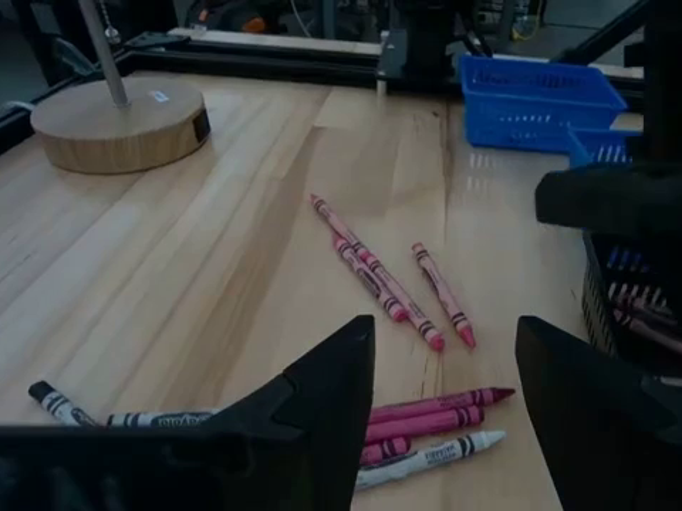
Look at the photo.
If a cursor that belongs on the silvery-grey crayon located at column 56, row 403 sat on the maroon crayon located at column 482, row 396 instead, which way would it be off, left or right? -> Right.
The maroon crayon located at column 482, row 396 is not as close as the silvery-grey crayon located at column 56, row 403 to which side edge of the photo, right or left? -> Left.
